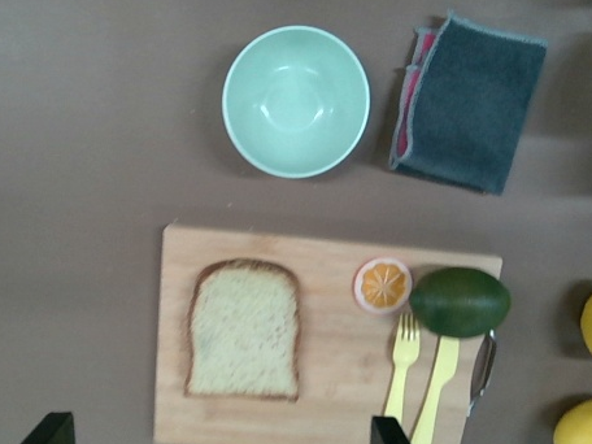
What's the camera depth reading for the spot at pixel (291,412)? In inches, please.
20.6 inches
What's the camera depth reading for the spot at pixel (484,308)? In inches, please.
17.6 inches
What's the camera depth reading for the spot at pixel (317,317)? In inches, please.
19.8 inches
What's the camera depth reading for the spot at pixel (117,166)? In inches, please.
18.5 inches
